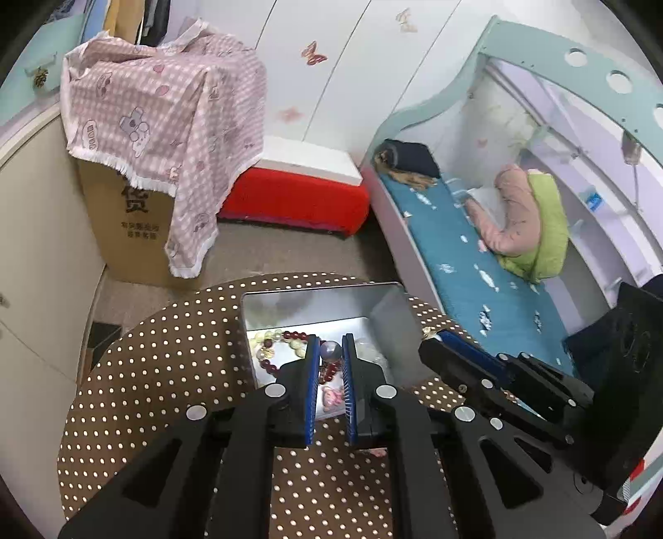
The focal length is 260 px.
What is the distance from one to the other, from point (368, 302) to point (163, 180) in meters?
0.560

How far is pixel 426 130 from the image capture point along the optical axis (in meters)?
1.287

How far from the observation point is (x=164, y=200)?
610 mm

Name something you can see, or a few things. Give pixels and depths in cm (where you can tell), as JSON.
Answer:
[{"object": "blue sheet", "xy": [477, 270], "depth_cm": 103.4}, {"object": "open silver tin", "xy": [390, 315], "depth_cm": 24.5}, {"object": "pale yellow bead bracelet", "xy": [265, 338]}, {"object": "red bead bracelet", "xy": [286, 338]}, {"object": "red-and-white bench", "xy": [298, 195], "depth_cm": 115.4}, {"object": "pink checked cloth", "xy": [166, 120], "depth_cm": 39.1}]

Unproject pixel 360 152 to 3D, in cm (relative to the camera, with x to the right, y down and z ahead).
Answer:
(16.7, -74.7, 139.6)

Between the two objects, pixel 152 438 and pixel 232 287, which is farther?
pixel 232 287

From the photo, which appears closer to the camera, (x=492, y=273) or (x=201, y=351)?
(x=201, y=351)

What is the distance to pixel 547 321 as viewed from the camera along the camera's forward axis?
1081 mm

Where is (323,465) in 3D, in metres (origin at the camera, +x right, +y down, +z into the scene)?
(-0.008, 0.155, 0.171)

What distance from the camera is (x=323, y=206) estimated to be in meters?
1.237

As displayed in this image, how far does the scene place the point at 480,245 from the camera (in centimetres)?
120.7

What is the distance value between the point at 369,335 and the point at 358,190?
3.496ft

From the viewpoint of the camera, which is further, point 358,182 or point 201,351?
point 358,182

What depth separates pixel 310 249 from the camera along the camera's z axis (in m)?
1.339

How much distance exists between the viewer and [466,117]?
3.978 ft

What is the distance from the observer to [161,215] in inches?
25.45

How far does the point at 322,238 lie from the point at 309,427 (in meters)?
1.379

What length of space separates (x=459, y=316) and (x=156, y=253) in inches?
42.75
